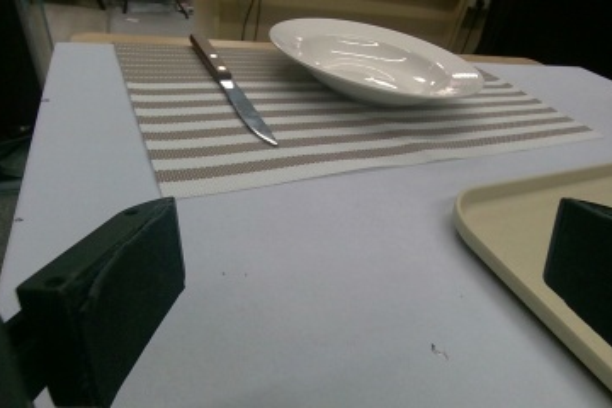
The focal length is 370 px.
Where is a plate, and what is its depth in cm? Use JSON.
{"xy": [373, 63], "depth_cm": 40.9}
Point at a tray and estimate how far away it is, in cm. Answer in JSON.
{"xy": [505, 211], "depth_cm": 23.8}
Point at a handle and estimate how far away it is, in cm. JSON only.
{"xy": [206, 51], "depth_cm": 34.7}
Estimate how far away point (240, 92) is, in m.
0.30
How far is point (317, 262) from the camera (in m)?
0.18
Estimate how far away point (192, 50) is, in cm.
36.8
